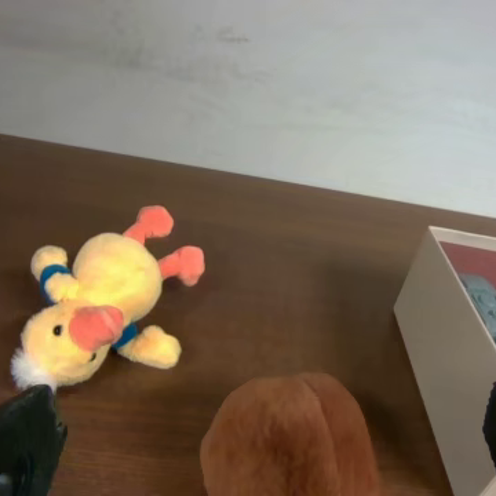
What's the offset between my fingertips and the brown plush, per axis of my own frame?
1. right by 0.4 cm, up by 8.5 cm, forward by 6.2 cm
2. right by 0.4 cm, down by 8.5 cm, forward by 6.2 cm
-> 2
